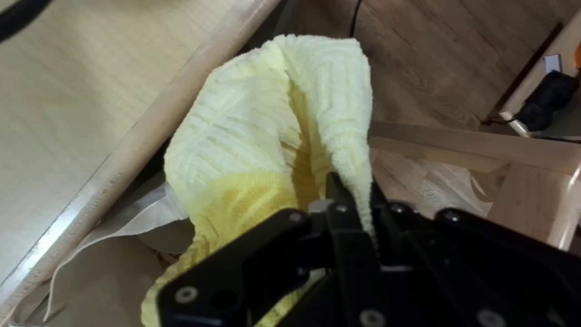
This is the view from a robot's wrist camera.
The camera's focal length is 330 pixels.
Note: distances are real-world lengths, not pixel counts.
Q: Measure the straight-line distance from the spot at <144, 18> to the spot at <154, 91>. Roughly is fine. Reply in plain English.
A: About 62 millimeters, straight-line.
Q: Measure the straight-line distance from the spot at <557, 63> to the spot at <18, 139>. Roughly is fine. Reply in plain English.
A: About 1421 millimeters, straight-line.
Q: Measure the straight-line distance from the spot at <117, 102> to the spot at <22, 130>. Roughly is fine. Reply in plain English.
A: About 78 millimeters, straight-line.
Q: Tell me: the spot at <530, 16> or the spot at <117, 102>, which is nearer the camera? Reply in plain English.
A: I'd say the spot at <117, 102>.
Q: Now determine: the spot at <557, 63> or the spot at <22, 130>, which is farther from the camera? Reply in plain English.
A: Probably the spot at <557, 63>.
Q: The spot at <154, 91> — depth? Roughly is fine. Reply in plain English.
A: Roughly 294 millimeters.
